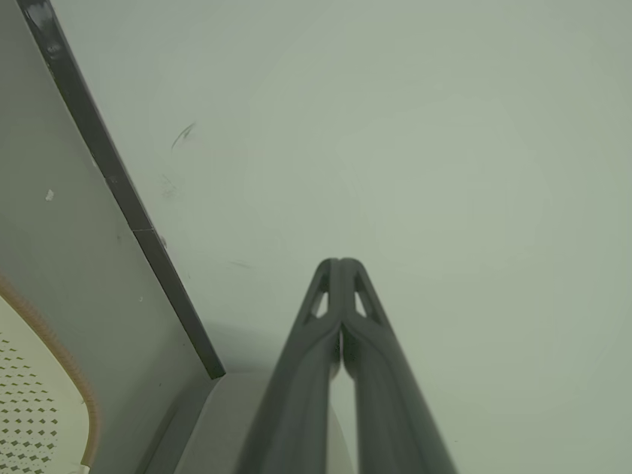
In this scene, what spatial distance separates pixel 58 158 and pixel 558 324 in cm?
87.7

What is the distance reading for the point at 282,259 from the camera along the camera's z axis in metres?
0.687

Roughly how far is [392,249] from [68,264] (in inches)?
19.90

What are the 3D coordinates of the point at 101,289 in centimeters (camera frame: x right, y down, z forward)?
(-34.9, 8.6, 63.4)

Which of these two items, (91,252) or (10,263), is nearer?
(10,263)

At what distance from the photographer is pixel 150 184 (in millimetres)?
650

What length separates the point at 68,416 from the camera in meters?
0.427

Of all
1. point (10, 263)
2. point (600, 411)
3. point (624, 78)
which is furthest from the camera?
point (600, 411)

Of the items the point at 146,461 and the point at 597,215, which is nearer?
the point at 597,215

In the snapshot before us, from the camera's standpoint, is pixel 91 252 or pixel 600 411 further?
pixel 600 411

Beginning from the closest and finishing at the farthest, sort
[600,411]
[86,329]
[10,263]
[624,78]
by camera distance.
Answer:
[624,78] < [10,263] < [86,329] < [600,411]

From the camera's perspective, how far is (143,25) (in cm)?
51.0

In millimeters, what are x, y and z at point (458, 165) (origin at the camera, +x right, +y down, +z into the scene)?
(212, -106, 530)

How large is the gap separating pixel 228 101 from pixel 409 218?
1.092ft

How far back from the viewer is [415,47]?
45.7 cm

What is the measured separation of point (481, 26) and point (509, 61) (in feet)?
0.187

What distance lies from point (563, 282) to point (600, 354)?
202 millimetres

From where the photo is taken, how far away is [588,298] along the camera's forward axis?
60.1cm

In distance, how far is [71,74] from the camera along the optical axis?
1.846 feet

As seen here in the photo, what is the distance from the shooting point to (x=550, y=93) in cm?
44.9

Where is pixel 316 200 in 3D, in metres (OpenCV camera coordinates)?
(0.004, -0.060, 0.608)

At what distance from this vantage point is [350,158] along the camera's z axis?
21.91 inches

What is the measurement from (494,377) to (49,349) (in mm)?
759
